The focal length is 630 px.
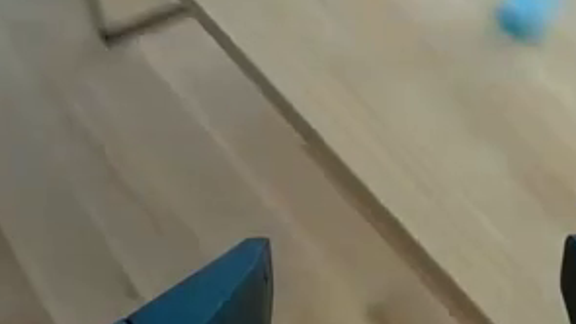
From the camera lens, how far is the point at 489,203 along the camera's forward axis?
0.23 meters

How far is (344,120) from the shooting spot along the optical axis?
0.829ft

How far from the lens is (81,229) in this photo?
38.4cm

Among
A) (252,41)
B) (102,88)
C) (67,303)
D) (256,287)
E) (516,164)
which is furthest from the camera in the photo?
(102,88)

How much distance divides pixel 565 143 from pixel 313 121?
4.11 inches

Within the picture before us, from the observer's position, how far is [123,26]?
48.0 centimetres

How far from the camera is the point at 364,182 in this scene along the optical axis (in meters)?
0.24

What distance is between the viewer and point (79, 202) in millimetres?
394

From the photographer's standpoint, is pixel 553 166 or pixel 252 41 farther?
pixel 252 41

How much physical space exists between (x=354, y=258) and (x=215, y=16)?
169 mm

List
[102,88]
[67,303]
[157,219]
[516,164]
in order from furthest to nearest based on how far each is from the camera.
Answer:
[102,88]
[157,219]
[67,303]
[516,164]

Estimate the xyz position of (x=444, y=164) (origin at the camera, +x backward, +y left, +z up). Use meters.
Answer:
(-0.241, -0.061, -0.001)

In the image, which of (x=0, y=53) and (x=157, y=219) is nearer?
(x=157, y=219)

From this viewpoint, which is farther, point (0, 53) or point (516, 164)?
point (0, 53)

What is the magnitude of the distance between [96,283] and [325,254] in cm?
12.8

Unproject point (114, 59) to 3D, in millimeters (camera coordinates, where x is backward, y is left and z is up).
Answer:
(-462, 120, 72)

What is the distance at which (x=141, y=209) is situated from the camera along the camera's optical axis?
0.39 metres

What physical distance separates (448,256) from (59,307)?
0.748 ft

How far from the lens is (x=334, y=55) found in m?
0.27

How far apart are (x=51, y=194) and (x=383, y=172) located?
0.775ft

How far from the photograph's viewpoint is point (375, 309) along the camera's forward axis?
0.36 m

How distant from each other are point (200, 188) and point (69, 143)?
0.09 meters

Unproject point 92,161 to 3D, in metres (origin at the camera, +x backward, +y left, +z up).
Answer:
(-0.411, 0.119, 0.001)
